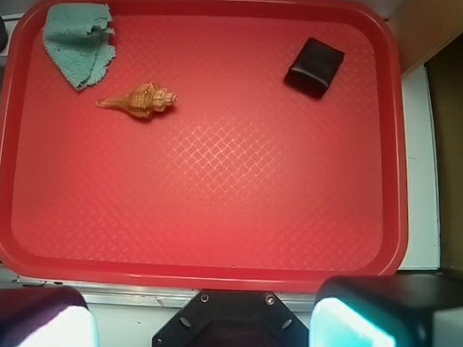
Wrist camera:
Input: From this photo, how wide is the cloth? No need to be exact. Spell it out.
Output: Seventy-three millimetres
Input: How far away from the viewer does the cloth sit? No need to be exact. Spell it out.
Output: Three hundred two millimetres
